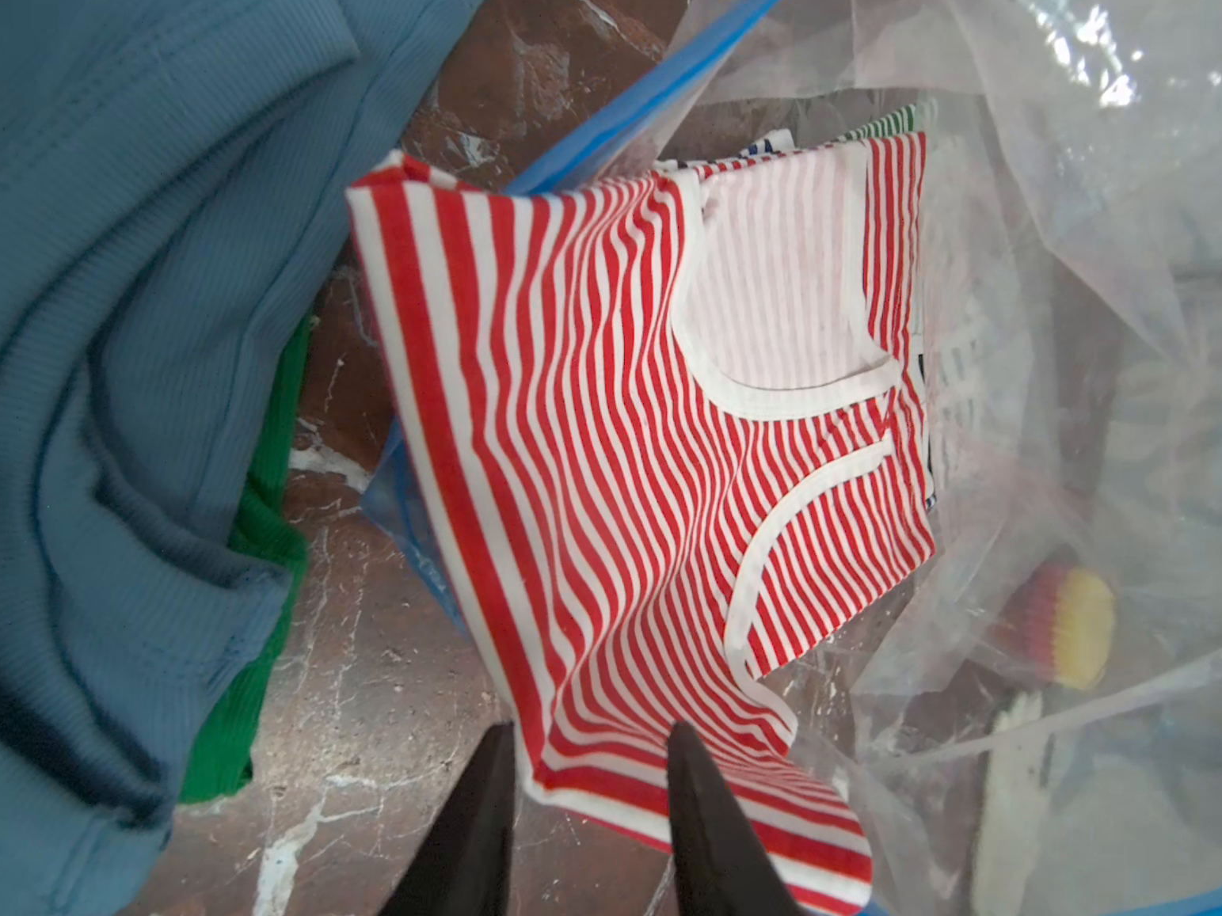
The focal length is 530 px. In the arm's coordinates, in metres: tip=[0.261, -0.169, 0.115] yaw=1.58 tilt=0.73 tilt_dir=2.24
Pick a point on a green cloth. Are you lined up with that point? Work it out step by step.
Green cloth: pixel (260, 538)
Spot straight below the gripper: (526, 697)
Gap right in the image ≈ -0.045 m
Gap up in the image ≈ 0.027 m
Image right, in the arm's axes = (cos(yaw), sin(yaw)) = (cos(1.58), sin(1.58)) = (-0.009, 1.000)
Image up, in the arm's axes = (-sin(yaw), cos(yaw)) = (-1.000, -0.009)
Move = gap right × image right + gap up × image up = -0.045 × (-0.009, 1.000) + 0.027 × (-1.000, -0.009) = (-0.027, -0.045) m
New position = tip + move = (0.261, -0.169) + (-0.027, -0.045) = (0.234, -0.214) m
Length of the move = √((-0.027)² + (-0.045)²) = 0.052 m
Lined up (within 0.02 m)? 0.052 ≥ 0.02, so no
